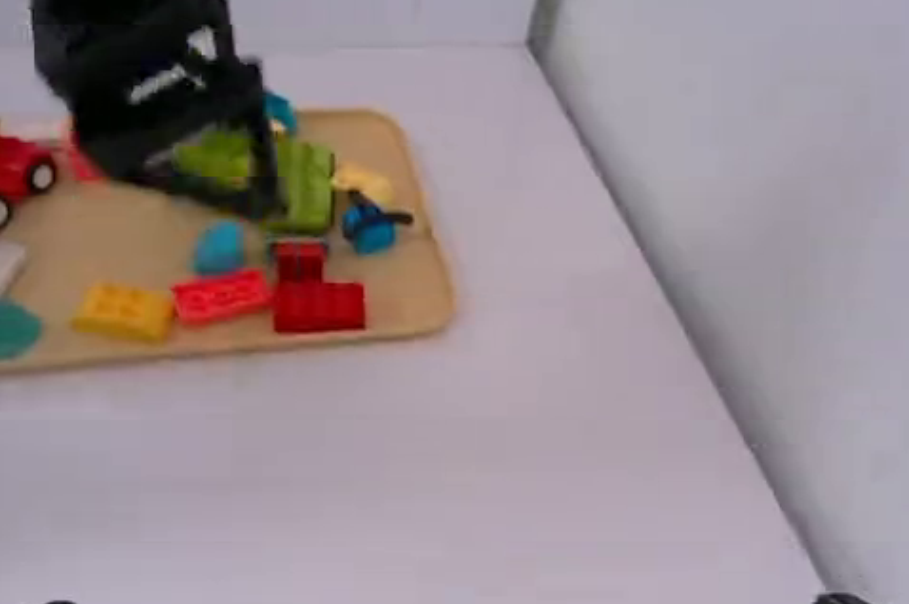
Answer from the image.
**Question:** If you kept only the pixel columns with index above width / 2, would the yellow block at (126, 312) still be visible?
**Answer:** No.

**Question:** If this picture were projected onto a translucent screen, which side would the red car be on for someone watching from behind it: right or left?
**Answer:** Right.

**Question:** Would the red car be on the right or left hand side of a person looking over the camera's shoulder?
**Answer:** Left.

**Question:** Which way should the camera turn, left or right, for the yellow block at (126, 312) to leave the frame before whatever is at the centre of the current view does?
**Answer:** Right.

